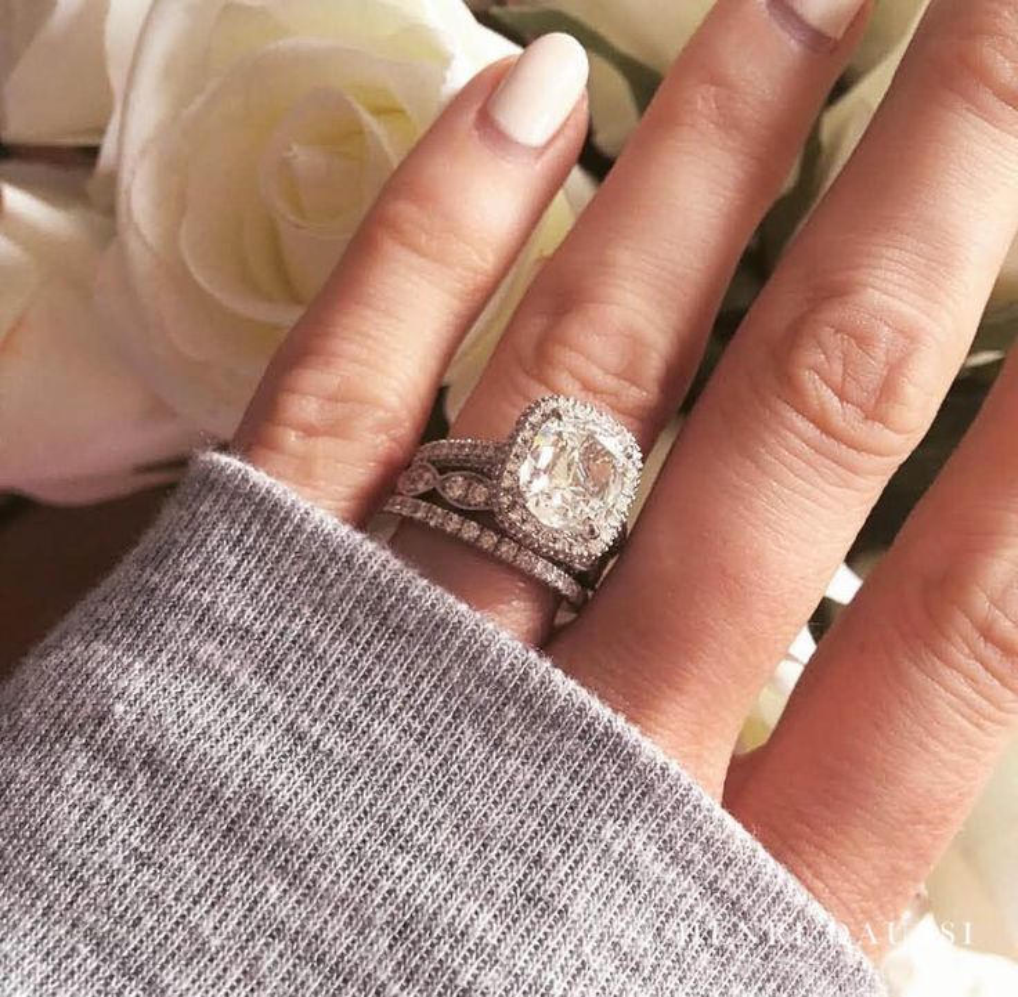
<question>Could you tell me the width of the halo diamond ring at (538,487), in inches? Answer in JSON.</question>
<answer>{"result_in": 0.8}</answer>
<question>narrower than 0.85 inches, the cushion cut diamond at (574,472)? Answer in JSON.</question>
<answer>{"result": true}</answer>
<question>Depth reading at the halo diamond ring at (538,487), in inches? Answer in JSON.</question>
<answer>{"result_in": 6.5}</answer>
